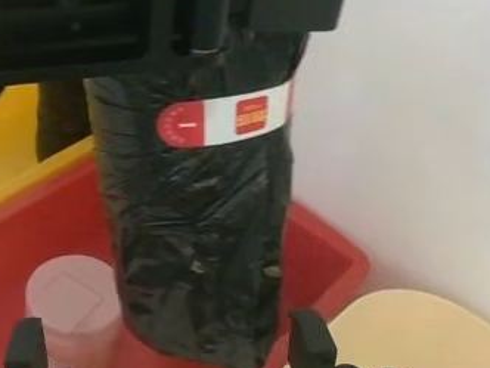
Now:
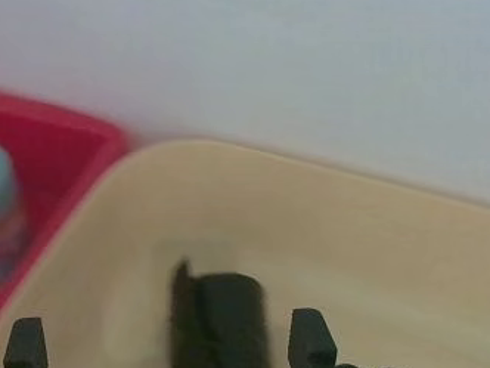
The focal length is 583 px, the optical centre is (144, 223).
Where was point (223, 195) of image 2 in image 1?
[445, 359]
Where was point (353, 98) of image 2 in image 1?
out of view
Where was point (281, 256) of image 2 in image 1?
out of view
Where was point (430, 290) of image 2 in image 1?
out of view
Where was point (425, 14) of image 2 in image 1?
out of view
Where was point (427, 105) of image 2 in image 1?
out of view
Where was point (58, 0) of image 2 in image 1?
[368, 132]
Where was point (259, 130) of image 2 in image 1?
out of view
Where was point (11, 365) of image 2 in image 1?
on the gripper
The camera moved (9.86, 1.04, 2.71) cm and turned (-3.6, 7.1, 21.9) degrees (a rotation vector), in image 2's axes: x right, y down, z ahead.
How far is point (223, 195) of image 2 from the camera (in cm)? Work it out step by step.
Match in image 1: (445, 359)
Lens distortion: small
Without the rotation = (445, 359) rotated by (3.6, -7.1, -21.9) degrees = (378, 214)
Shift in x = 378 - 223 = 155 px
Pixels from centre = 378 - 144 = 234 px
Depth = (focal length · move right - pixels from centre · move ahead) / shift = (583 · 9.86 - 234 · 2.71) / 155 = (5748.38 - 634.14) / 155 = 5114.24 / 155 = 33.0 cm
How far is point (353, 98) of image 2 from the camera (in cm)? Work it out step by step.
Match in image 1: out of view, so can't triangulate
Depth by eye ≈ 26.7 cm
